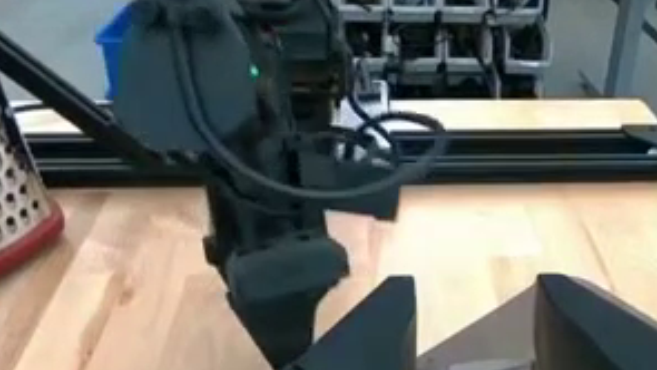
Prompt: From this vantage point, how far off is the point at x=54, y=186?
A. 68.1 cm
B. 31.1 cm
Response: A.

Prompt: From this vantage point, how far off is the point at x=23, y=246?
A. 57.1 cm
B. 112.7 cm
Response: A.

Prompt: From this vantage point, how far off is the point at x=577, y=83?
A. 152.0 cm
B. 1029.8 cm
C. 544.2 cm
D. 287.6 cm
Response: D.

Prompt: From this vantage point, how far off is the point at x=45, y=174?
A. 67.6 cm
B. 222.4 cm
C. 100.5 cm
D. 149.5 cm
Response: A.

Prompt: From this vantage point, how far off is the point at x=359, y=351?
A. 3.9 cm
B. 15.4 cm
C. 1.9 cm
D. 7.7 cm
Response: D.

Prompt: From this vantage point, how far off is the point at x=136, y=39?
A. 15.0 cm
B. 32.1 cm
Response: B.

